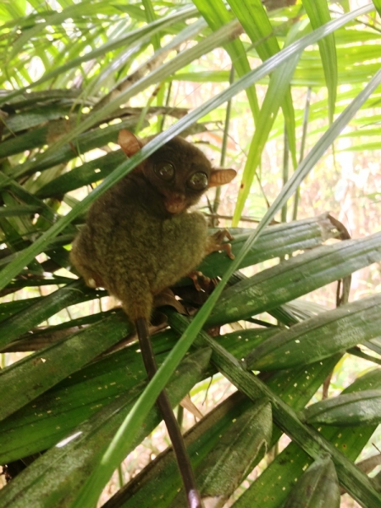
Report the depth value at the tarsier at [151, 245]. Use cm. Around 40.2 cm
